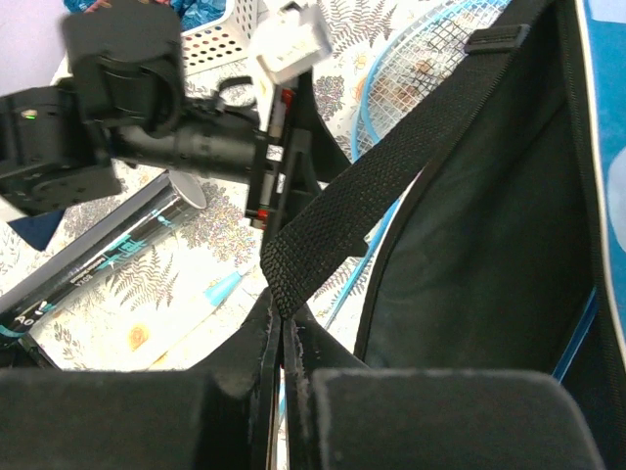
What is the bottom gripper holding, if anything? a black woven strap
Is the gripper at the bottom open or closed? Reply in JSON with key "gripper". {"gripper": "closed"}
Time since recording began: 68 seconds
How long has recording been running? Recording has been running for 68 seconds.
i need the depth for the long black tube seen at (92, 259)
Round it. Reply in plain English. Looking through the camera, the long black tube seen at (92, 259) is about 52 centimeters away.
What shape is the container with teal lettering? It is a long cylinder.
